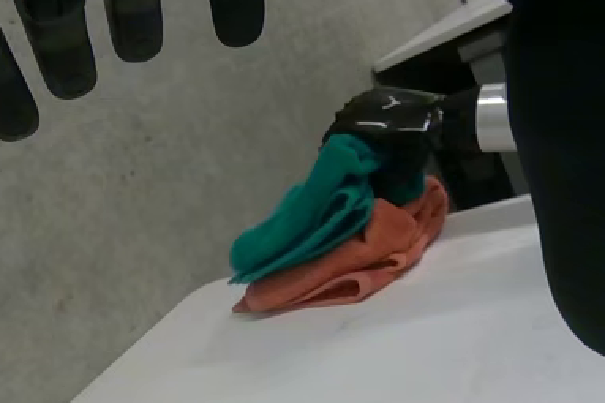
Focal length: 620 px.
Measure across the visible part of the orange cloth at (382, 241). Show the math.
Real size ≈ 22.7 cm
Opposite edges: (280, 310), (448, 198)
Size in the image = √((448 − 280)² + (310 − 198)²) = 202 px
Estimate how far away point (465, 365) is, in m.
0.446
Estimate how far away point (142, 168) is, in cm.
98.1
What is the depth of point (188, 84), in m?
1.103
